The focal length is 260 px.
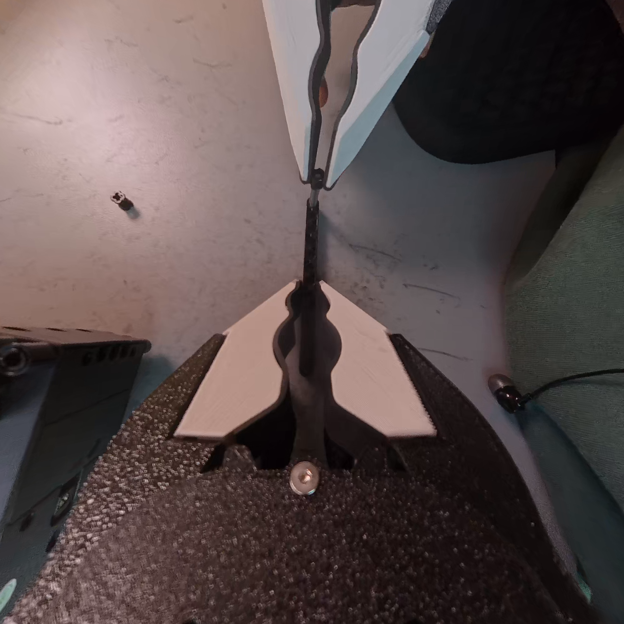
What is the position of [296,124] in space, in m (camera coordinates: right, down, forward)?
(-0.007, -0.084, 0.117)

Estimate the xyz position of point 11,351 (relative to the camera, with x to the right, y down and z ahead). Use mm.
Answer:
(-71, 9, 62)

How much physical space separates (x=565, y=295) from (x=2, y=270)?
0.955 ft

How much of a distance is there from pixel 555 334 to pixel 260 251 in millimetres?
163

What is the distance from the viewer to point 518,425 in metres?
0.153

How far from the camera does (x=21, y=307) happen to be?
0.449ft

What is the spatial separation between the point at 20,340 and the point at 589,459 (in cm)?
21.6

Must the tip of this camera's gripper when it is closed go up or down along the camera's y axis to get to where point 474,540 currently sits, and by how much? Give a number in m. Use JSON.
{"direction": "down", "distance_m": 0.053}

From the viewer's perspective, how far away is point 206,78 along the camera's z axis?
0.169 metres

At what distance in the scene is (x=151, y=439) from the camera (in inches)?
2.46

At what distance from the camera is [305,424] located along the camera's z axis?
0.142 metres

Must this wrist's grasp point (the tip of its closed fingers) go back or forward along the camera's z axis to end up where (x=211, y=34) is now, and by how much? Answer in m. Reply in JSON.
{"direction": "forward", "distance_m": 0.022}

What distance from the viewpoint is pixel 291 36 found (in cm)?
10.1

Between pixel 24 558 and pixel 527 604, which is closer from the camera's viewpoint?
pixel 527 604

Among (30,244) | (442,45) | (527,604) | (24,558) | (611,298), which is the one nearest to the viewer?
(527,604)

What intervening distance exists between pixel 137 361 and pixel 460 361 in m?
0.173

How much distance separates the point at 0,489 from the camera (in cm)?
6.6

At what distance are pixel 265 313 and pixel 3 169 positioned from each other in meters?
0.178

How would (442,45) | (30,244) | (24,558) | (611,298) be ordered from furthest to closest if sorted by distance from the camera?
(442,45)
(30,244)
(611,298)
(24,558)

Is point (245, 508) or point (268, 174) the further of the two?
point (268, 174)

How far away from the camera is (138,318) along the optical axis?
0.467ft

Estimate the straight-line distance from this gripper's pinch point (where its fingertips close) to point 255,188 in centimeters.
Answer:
7.1

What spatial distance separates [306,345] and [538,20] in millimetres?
271

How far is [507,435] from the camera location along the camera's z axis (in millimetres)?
152

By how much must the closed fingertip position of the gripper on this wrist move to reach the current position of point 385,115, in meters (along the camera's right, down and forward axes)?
(0.050, -0.120, 0.026)

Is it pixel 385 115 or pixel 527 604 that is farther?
pixel 385 115

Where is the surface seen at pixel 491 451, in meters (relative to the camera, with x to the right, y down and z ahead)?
(0.042, 0.032, 0.061)
